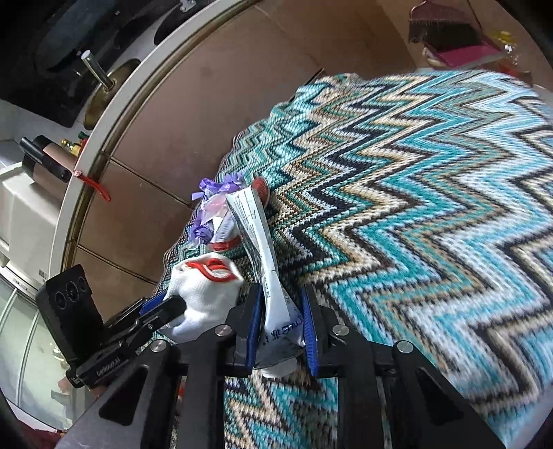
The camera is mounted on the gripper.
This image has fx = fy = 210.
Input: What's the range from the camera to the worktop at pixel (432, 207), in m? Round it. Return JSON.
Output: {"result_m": 0.11}
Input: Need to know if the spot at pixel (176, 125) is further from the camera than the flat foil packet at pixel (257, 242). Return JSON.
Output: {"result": true}
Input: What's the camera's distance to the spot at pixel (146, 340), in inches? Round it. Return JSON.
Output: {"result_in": 6}
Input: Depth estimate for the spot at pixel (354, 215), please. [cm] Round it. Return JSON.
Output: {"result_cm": 15}
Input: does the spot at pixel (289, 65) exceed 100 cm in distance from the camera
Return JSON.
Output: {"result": false}
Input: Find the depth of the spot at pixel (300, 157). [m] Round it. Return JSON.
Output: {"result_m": 0.24}
